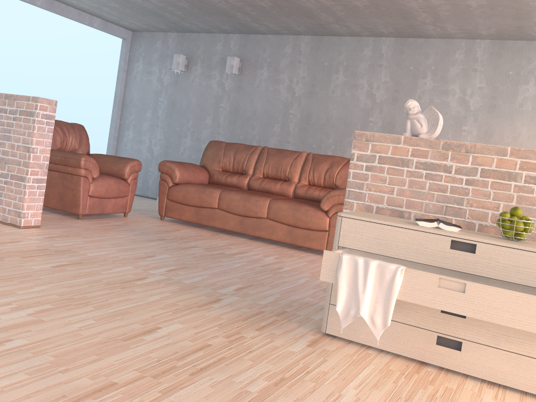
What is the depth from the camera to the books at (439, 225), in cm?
275.0
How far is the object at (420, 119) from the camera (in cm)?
318.0
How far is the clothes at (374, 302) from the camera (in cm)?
252.1
